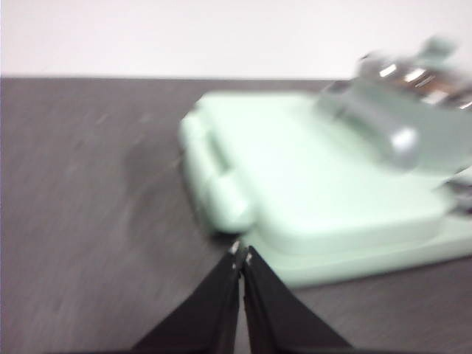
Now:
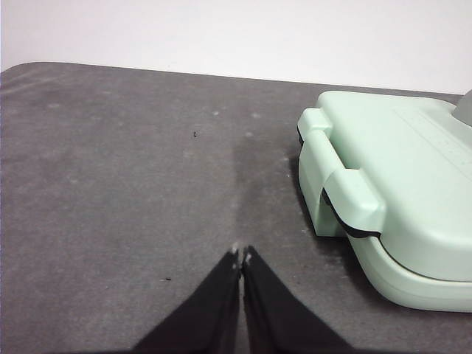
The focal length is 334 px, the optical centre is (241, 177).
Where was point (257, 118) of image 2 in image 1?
[145, 122]
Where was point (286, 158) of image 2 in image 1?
[176, 163]
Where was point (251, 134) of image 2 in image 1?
[140, 140]
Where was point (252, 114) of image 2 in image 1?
[139, 118]
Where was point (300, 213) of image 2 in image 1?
[191, 215]
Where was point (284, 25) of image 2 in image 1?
[163, 25]
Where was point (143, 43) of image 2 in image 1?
[8, 47]
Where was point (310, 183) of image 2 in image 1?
[196, 187]
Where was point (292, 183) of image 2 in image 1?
[183, 187]
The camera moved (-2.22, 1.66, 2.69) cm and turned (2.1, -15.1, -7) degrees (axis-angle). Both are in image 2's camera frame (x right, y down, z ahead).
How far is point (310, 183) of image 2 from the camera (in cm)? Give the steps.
In image 1: (196, 187)
Lens distortion: small
Corrected for the turn = (196, 187) rotated by (-2.1, 15.1, 7) degrees = (283, 199)
Shift in x = 283 - 310 = -27 px
Pixels from centre = 283 - 241 = 42 px
Depth = (focal length · move right - pixels from centre · move ahead) / shift = (334 · (-2.22) - 42 · 2.69) / (-27) = (-741.48 - 112.98) / (-27) = -854.46 / (-27) = 31.6 cm
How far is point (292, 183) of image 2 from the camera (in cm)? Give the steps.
In image 1: (183, 187)
Lens distortion: small
Corrected for the turn = (183, 187) rotated by (-2.1, 15.1, 7) degrees = (270, 197)
Shift in x = 270 - 292 = -22 px
Pixels from centre = 270 - 241 = 29 px
Depth = (focal length · move right - pixels from centre · move ahead) / shift = (334 · (-2.22) - 29 · 2.69) / (-22) = (-741.48 - 78.01) / (-22) = -819.49 / (-22) = 37.2 cm
